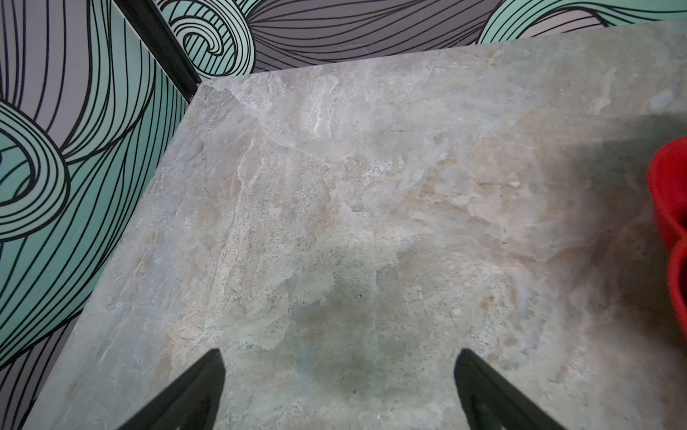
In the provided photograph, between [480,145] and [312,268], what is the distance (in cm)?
19.8

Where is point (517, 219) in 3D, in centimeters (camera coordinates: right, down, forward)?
(14.7, -0.1, 19.7)

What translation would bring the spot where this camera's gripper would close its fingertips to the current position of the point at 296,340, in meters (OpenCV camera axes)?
(-0.031, 0.033, 0.086)

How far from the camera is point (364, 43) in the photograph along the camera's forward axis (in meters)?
0.35

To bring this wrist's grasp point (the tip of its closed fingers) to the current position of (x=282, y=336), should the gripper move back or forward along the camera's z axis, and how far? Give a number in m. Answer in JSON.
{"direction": "forward", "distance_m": 0.089}

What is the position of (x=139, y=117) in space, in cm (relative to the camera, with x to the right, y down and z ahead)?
(-27.7, -13.6, 33.6)

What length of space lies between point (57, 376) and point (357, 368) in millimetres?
245

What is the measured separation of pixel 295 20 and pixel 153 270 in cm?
34.2

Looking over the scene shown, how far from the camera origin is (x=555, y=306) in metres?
0.16

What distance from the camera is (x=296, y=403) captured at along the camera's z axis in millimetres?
162

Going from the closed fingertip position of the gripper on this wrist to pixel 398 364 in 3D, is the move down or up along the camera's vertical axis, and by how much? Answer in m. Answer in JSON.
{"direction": "down", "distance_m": 0.040}

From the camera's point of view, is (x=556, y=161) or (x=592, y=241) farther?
(x=556, y=161)

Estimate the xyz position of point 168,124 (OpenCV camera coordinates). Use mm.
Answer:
(-269, -144, 381)

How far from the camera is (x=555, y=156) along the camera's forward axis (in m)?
0.22

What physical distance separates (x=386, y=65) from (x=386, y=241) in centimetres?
24.2

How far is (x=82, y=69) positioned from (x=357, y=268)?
370 millimetres

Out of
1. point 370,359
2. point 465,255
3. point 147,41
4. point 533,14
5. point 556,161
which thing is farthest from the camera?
point 147,41

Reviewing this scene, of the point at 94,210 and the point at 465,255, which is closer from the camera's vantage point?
the point at 465,255

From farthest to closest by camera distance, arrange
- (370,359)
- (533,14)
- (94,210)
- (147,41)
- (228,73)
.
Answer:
(228,73) > (147,41) > (533,14) > (94,210) > (370,359)

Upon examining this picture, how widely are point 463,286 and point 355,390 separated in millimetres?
103

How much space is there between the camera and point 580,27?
12.40 inches

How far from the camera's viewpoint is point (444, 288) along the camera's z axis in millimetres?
181

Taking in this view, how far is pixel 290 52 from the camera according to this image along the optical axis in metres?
0.37

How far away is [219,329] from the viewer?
19.3 cm

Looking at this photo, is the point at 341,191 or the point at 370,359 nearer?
the point at 370,359

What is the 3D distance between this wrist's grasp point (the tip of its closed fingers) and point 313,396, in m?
0.09

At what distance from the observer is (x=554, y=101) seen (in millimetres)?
249
